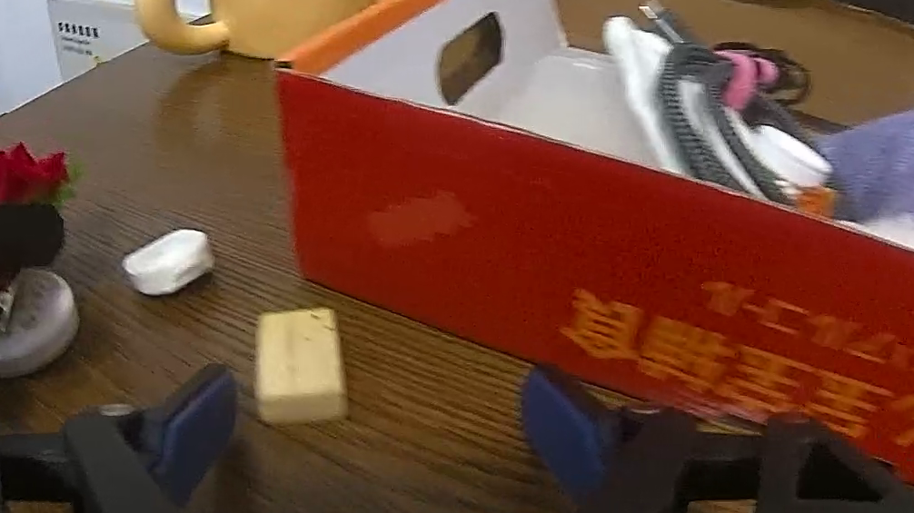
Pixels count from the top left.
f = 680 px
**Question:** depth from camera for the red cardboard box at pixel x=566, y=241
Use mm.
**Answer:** The camera is 153 mm from the red cardboard box at pixel x=566, y=241.

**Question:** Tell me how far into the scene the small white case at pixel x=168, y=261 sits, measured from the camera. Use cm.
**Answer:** Close to 20.4 cm.

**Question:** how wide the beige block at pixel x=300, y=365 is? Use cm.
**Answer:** roughly 2.3 cm

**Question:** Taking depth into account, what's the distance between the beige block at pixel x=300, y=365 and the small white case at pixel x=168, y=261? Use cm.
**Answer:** Approximately 6.2 cm.

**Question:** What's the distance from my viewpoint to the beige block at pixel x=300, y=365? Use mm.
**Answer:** Somewhere near 170 mm.

